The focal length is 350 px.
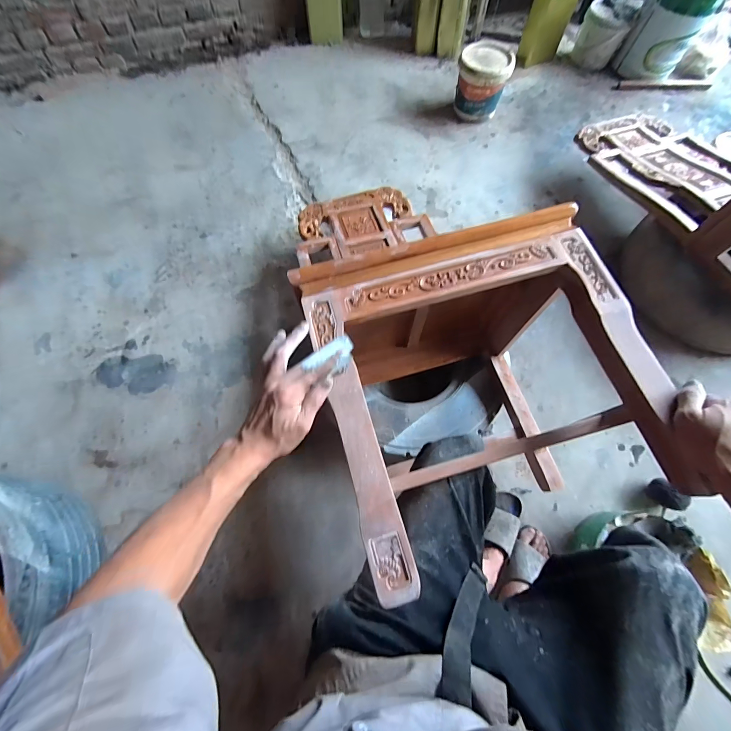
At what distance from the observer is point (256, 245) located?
119.8 cm

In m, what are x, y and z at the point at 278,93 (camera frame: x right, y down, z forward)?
(-0.361, -1.133, 1.440)

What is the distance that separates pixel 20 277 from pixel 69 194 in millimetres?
364

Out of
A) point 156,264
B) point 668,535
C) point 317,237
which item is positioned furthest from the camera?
point 156,264

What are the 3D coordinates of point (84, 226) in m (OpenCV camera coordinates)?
(-1.001, -0.496, 1.230)

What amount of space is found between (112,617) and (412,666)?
31.4 cm

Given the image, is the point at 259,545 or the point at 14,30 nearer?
the point at 259,545

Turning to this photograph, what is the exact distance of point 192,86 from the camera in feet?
4.844

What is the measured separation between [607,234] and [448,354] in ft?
2.833

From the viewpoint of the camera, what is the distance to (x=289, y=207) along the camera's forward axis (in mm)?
1252

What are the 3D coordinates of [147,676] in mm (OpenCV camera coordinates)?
(-136, 195, 216)

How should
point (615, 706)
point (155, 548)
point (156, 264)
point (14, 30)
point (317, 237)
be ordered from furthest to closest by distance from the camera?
point (14, 30)
point (156, 264)
point (317, 237)
point (615, 706)
point (155, 548)

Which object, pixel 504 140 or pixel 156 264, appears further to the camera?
pixel 504 140

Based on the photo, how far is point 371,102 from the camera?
140.9 cm

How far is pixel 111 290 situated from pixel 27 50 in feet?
3.922

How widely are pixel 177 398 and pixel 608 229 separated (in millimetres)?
1530

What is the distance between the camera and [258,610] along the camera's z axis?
2.667 ft

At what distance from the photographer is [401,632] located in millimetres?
424

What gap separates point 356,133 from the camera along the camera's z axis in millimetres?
1360

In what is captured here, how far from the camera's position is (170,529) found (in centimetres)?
32.8

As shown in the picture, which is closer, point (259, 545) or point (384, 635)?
point (384, 635)

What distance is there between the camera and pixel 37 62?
1.442 m

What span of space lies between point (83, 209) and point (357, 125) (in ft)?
3.523
